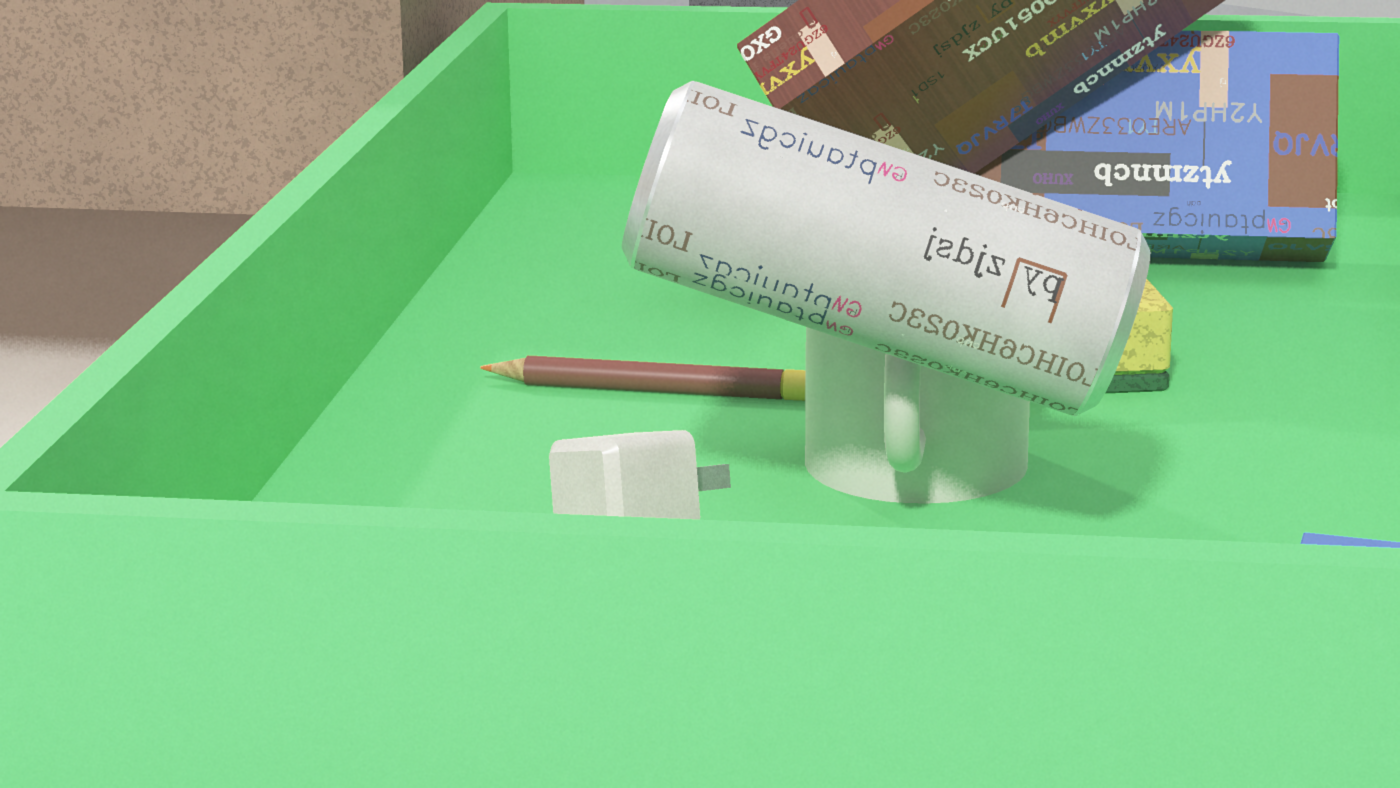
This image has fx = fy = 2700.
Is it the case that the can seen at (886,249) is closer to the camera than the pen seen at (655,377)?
yes
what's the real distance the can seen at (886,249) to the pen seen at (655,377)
20.0 cm
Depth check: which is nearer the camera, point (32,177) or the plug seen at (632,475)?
The plug seen at (632,475), by the look of it.
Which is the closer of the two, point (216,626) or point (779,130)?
point (216,626)
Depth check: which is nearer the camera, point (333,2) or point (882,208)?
Pretty sure it's point (882,208).
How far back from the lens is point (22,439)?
The depth is 64.1 cm.
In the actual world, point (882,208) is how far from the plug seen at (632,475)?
I'd say 9.8 cm.
